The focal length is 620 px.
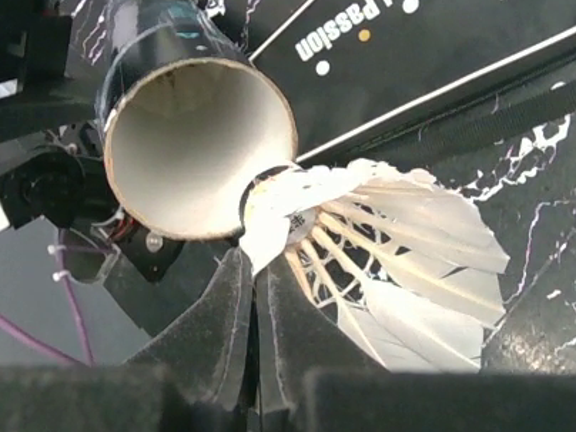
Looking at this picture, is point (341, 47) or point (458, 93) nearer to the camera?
point (458, 93)

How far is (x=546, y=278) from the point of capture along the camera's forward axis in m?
0.387

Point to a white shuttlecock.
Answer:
[371, 247]

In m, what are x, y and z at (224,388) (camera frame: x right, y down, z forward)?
(-0.007, 0.019, 0.070)

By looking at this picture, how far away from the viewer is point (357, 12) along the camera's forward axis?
44.9cm

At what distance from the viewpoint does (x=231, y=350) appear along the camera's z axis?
0.086 metres

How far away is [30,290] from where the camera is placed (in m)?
0.652

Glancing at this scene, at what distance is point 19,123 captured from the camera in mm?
333

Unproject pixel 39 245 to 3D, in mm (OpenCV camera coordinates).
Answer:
(-266, 32, 648)

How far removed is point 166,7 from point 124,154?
97 millimetres

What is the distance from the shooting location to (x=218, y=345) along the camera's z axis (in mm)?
87

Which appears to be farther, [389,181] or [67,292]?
[67,292]

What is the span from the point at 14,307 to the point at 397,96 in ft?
1.572

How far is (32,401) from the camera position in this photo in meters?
0.033

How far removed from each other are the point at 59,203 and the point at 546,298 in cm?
36.5

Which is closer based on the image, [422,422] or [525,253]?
[422,422]

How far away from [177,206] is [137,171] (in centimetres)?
1.8

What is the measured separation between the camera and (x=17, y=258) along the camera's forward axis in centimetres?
66.8
